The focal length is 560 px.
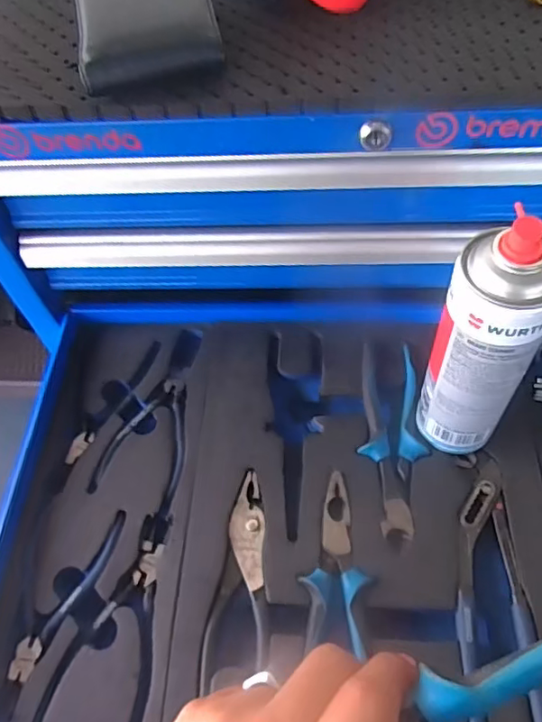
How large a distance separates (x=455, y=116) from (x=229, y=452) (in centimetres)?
30.5

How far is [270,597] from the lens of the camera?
421 mm

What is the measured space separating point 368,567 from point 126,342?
307 mm

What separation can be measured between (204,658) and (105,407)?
0.791 ft

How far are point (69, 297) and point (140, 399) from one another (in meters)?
0.137

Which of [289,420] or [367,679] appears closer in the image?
[367,679]

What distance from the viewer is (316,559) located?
1.422 ft

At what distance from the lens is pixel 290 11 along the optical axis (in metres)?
0.410

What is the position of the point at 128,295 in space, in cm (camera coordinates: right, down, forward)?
(-15.8, -7.2, 62.6)

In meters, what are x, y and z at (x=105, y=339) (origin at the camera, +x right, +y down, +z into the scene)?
(-0.162, -0.021, 0.552)

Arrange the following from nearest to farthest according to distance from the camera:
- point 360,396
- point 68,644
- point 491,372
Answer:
point 491,372, point 68,644, point 360,396

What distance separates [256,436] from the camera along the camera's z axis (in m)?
0.489

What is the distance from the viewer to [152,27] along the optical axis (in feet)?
1.170

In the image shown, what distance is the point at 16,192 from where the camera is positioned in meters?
0.454

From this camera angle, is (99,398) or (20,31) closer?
(20,31)

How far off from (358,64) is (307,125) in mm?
54

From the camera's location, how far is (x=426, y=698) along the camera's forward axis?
20.3cm

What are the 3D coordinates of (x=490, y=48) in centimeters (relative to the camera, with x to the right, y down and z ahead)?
(14.4, -20.5, 37.5)

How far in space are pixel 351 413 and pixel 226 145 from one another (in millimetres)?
247

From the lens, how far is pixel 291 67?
1.243 feet

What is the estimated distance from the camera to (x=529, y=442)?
18.57 inches

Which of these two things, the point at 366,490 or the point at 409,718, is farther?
the point at 366,490

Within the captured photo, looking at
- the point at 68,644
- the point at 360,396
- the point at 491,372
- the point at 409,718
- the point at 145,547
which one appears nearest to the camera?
the point at 409,718
